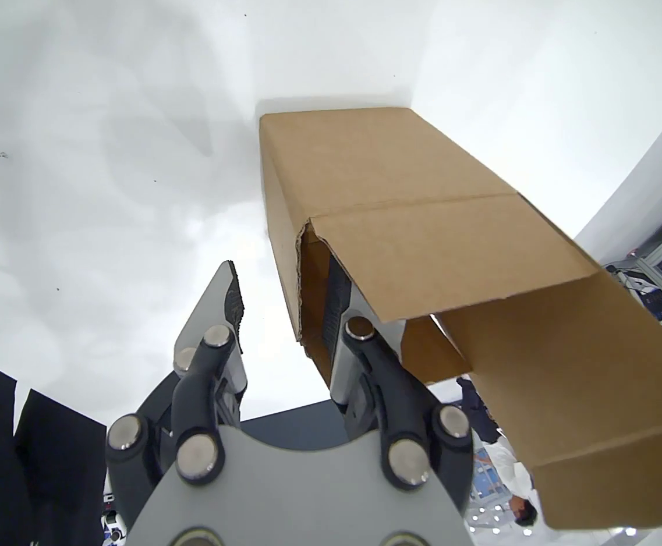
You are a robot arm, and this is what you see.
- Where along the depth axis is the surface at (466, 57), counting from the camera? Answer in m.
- 0.143 m
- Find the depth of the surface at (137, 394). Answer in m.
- 0.310 m
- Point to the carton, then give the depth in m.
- (414, 202), 0.094 m
